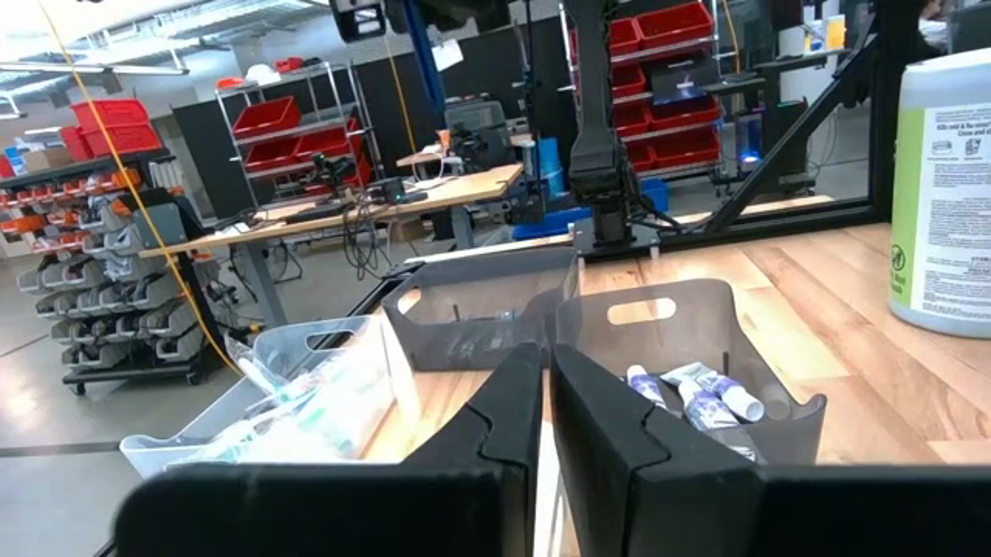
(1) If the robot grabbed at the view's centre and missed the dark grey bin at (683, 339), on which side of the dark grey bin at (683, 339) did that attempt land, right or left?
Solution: Left
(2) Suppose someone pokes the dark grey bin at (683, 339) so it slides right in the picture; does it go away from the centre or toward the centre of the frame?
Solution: Away from the centre
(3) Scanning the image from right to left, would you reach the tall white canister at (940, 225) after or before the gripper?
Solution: Before
